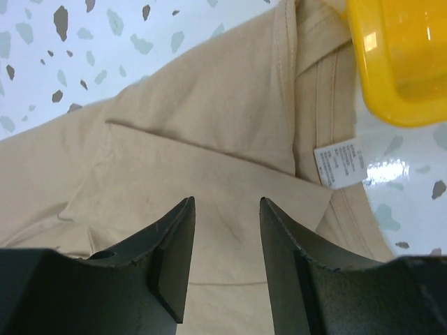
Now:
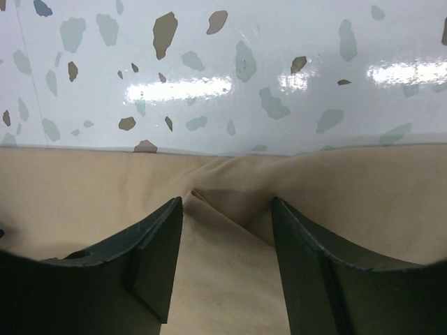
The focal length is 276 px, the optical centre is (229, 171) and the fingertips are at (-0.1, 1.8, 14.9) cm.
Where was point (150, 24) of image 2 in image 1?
[51, 18]
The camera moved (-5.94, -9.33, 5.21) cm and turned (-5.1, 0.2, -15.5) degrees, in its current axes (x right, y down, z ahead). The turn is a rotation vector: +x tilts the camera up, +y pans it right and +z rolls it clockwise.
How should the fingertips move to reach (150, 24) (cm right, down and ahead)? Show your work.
Same point in image 1: (51, 18)
Lens distortion: small
Without the rotation = (51, 18) rotated by (5.1, -0.2, 15.5) degrees = (92, -62)
Parallax in y = -62 − 24 = -86 px
Pixels from centre = -62 − 171 = -233 px
Depth = (focal length × move down − pixels from centre × move ahead) / parallax = (276 × (-9.33) − (-233) × 5.21) / (-86) = (-2575.08 − (-1213.93)) / (-86) = -1361.15 / (-86) = 15.8 cm
Right of the camera = (x − centre x) × depth / focal length = (150 − 229) × 15.8 / 276 = -4.5 cm
Down from the camera = (y − centre y) × depth / focal length = (24 − 171) × 15.8 / 276 = -8.4 cm
From the fingertips = (right, down, depth) − fingertips = (-4.5, -8.4, 15.8) − (-0.1, 1.8, 14.9) = (-4.4, -10.2, 0.9) cm
Is that point where the fingertips would close? no
